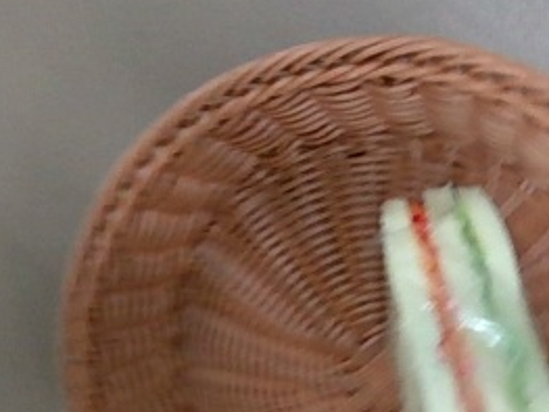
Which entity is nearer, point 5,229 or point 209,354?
point 209,354

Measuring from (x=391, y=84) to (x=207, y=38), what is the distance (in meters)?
0.106

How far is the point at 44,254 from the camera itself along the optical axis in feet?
1.441

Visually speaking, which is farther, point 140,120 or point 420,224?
point 140,120

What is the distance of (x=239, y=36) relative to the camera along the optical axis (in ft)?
1.281

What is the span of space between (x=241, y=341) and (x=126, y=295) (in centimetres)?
5.8

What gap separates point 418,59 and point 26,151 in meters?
0.215

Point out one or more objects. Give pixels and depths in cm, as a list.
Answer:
- sandwich (474, 354): 28.9 cm
- basket (186, 346): 40.4 cm

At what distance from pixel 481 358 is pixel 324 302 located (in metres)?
0.108

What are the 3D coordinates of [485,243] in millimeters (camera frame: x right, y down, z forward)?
(86, 15, 324)

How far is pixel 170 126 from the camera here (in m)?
0.346

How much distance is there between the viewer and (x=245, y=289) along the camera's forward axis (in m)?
0.393

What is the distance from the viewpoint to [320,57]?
1.062 feet

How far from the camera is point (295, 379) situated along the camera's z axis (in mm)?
390

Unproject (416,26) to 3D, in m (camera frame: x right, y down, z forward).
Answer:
(0.063, -0.078, 0.364)

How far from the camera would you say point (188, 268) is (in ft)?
1.302

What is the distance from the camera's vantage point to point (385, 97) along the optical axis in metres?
0.335

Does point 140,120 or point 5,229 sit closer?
point 140,120
